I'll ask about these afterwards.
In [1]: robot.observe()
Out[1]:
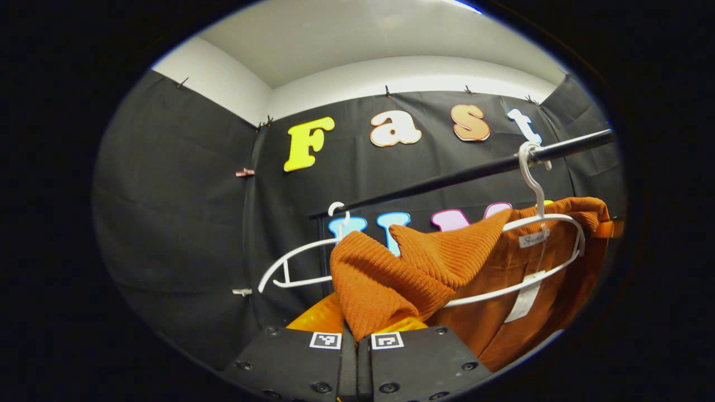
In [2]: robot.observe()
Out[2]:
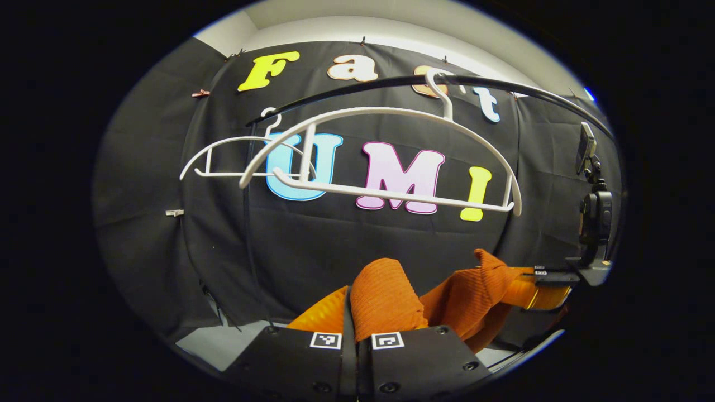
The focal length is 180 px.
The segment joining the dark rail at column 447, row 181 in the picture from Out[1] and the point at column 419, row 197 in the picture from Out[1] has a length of 47 cm.
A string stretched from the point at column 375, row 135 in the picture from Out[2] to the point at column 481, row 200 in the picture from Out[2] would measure 61 cm.
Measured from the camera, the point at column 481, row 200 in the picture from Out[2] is 71 cm away.
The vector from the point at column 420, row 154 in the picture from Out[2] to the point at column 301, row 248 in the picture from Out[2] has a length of 67 cm.
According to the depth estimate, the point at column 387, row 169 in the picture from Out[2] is 69 cm from the camera.
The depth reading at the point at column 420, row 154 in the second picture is 69 cm.
